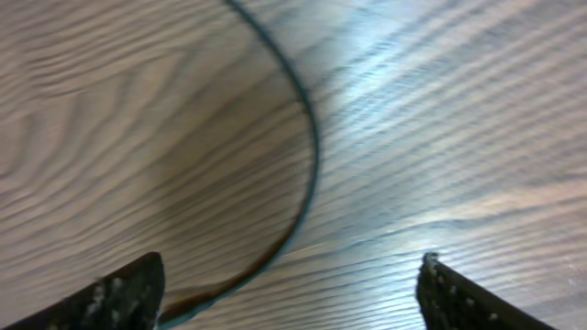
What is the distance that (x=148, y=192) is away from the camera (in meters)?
0.164

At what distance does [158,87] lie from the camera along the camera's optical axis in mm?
150

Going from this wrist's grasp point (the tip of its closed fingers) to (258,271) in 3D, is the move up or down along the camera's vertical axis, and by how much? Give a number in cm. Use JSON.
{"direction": "down", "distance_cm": 2.8}

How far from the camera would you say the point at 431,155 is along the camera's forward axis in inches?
5.89

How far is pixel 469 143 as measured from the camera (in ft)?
0.483

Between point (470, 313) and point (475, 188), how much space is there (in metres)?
0.102

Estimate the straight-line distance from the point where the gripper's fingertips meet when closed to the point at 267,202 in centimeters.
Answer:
6.9

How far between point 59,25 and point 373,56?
157 mm

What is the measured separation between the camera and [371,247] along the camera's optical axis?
164mm

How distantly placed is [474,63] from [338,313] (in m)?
0.151

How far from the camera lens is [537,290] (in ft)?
0.538

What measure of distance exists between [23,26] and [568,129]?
0.275 metres

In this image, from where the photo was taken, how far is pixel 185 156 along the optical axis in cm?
15.8

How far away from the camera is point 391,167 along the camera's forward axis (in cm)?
15.2

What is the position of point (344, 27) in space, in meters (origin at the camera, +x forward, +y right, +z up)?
(0.138, 0.023, 0.064)

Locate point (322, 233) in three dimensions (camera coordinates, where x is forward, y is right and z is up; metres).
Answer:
(0.163, 0.015, -0.037)

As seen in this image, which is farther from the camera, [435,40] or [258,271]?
[258,271]

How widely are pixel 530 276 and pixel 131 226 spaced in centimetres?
22.5

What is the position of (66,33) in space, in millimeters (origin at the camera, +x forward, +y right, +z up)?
(149, -115, 67)

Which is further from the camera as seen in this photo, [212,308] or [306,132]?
[212,308]

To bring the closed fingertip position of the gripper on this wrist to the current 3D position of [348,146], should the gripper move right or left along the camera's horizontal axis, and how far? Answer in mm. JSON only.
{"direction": "right", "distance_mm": 28}

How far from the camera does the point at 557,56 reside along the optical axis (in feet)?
0.446

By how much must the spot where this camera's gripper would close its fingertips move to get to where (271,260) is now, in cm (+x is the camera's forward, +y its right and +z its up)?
(7.4, -1.2, -2.0)
